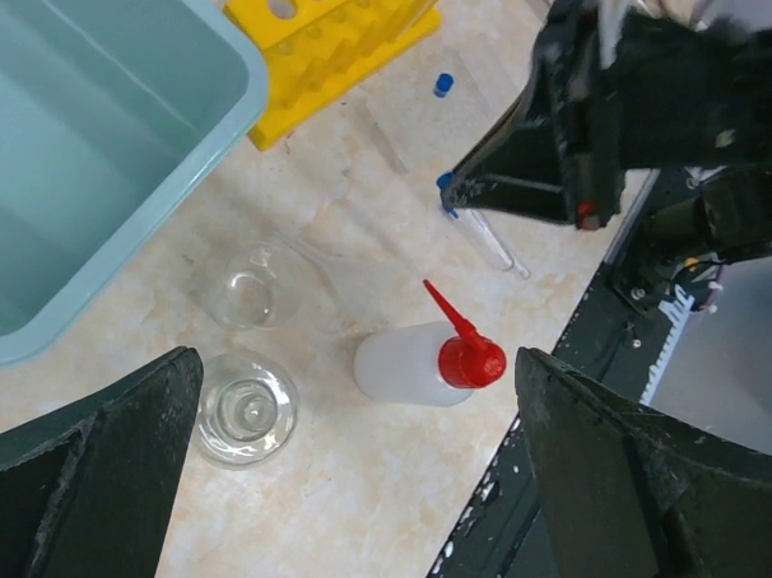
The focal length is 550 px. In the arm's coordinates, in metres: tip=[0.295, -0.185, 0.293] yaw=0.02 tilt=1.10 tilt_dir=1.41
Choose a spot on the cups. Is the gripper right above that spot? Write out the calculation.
Cups: pixel (246, 409)
Where the gripper would land: (233, 387)
Gap right in the image: about 0.009 m
Gap up in the image: about -0.015 m
Image right, in the arm's axes = (cos(yaw), sin(yaw)) = (cos(0.02), sin(0.02)) = (1.000, 0.020)
Image up, in the arm's axes = (-sin(yaw), cos(yaw)) = (-0.020, 1.000)
Move = gap right * image right + gap up * image up = 0.009 * (1.000, 0.020) + (-0.015) * (-0.020, 1.000) = (0.009, -0.015) m
New position = tip + move = (0.295, -0.185) + (0.009, -0.015) = (0.304, -0.200) m
Length of the move = sqrt(0.009^2 + (-0.015)^2) = 0.017 m
Lined up (within 0.02 m)? 0.017 < 0.02, so yes
